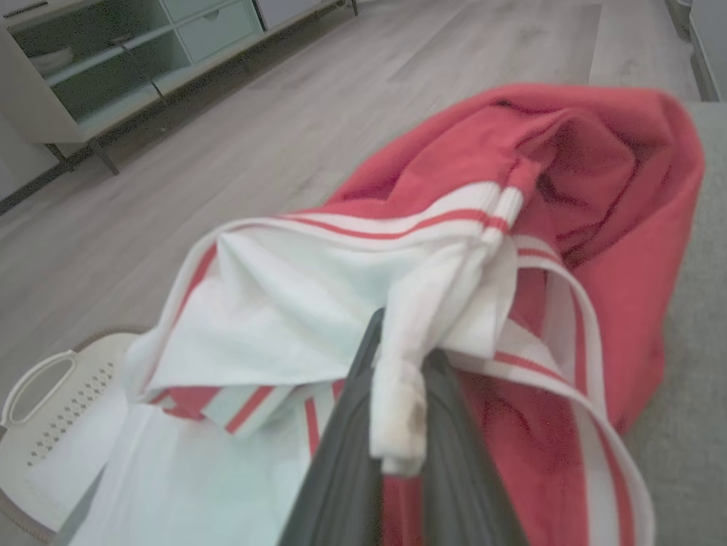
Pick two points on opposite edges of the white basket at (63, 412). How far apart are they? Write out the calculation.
True size ≈ 25.3 cm
Opposite edges: (13, 521), (101, 333)
Apparent size = √((101 − 13)² + (521 − 333)²) = 208 px
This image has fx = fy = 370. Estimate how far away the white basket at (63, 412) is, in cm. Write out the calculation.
Distance = focal length × true size ÷ apparent size = 370 × 25.3 ÷ 208 = 45.0 cm
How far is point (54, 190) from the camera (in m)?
1.335
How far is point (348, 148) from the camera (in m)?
1.111
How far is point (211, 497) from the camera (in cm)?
11.9
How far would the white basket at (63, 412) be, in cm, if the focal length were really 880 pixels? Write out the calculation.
Distance = focal length × true size ÷ apparent size = 880 × 25.3 ÷ 208 = 107.0 cm
